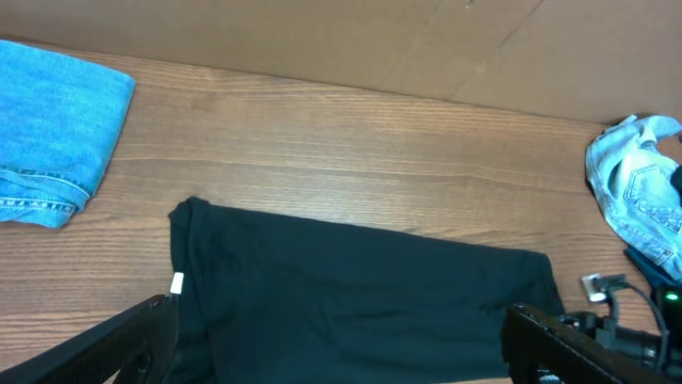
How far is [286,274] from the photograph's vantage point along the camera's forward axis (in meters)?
0.49

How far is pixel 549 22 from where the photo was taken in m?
0.51

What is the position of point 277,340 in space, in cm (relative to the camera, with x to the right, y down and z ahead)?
(-8.6, 19.6, 45.6)

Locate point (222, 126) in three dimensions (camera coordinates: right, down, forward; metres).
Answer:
(-0.189, -0.104, 0.543)

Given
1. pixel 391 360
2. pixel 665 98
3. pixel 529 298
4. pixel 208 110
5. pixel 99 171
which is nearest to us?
pixel 99 171

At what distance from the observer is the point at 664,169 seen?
2.428 ft

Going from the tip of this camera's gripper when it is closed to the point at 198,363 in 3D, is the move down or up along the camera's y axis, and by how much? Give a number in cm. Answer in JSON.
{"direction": "down", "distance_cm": 17.6}

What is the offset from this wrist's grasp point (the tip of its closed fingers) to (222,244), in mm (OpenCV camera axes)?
(-166, 38, 385)

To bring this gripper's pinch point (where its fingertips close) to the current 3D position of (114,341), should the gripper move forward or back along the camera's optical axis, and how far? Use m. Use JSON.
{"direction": "back", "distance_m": 0.024}

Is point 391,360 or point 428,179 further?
point 428,179

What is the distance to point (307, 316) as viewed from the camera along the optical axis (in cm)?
48.0

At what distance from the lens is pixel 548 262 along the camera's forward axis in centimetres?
62.3

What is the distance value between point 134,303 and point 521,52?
2.242 feet

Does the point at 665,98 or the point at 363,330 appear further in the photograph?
the point at 665,98

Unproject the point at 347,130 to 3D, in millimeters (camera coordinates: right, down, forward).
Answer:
(10, -108, 603)

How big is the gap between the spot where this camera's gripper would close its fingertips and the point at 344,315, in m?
0.43

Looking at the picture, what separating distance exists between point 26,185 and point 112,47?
0.24 m

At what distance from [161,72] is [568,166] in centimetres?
79.4

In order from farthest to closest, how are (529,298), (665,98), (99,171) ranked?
(665,98), (529,298), (99,171)

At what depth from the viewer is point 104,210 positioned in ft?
1.52

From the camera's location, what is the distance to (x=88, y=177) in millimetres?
434

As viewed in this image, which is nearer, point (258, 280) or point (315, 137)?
point (258, 280)

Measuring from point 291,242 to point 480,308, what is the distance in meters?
0.32

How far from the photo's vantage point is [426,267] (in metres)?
0.56

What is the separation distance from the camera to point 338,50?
0.54 m

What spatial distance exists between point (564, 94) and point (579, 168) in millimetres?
164

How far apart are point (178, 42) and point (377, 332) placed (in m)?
0.52
